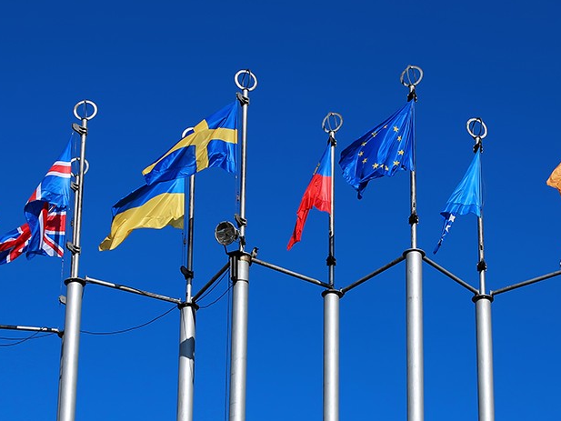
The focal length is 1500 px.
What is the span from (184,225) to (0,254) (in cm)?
454

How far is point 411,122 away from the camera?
26.8m

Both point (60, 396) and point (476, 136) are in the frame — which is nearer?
point (60, 396)

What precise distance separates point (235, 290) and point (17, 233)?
240 inches

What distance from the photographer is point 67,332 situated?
23681 millimetres

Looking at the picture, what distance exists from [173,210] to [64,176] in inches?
101

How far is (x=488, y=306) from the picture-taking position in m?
25.5

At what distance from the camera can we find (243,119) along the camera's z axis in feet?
85.7

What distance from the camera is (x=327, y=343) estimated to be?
79.3 feet

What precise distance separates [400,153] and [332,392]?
16.7 ft

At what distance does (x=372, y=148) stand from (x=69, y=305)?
20.7 feet

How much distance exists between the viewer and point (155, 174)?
25634mm

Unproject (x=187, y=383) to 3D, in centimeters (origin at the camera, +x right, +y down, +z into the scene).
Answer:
(-144, 268, 2332)

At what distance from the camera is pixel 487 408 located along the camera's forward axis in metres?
24.3

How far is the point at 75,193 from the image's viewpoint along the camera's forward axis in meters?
26.1

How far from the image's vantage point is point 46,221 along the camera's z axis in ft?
88.9

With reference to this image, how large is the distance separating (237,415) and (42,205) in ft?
20.9

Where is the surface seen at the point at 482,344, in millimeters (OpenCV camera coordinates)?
(3384, 2241, 25042)

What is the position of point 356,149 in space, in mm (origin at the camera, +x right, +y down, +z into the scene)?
(1372, -1094, 26918)
